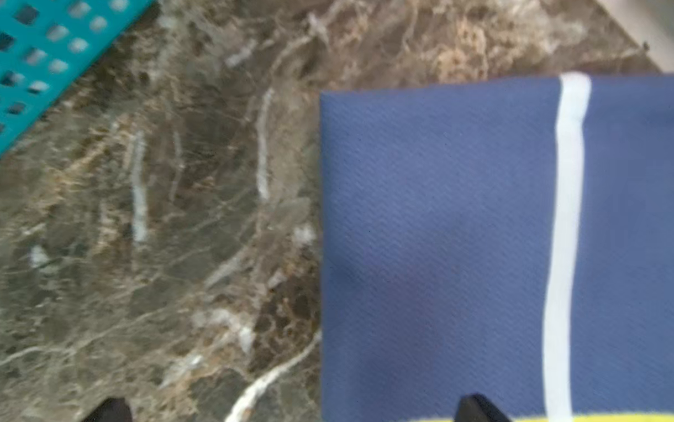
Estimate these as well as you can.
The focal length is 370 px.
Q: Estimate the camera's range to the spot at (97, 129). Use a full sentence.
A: The spot at (97, 129) lies at roughly 14.5 centimetres from the camera.
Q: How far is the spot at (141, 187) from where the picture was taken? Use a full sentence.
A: Measured from the camera, the spot at (141, 187) is 14.4 centimetres away.
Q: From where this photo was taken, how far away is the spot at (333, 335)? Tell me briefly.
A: The spot at (333, 335) sits 12.5 centimetres from the camera.
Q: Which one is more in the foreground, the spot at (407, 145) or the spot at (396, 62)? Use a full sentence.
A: Checking the spot at (407, 145) against the spot at (396, 62), the one with less depth is the spot at (407, 145).
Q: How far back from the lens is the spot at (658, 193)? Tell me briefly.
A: The depth of the spot at (658, 193) is 13.1 centimetres.
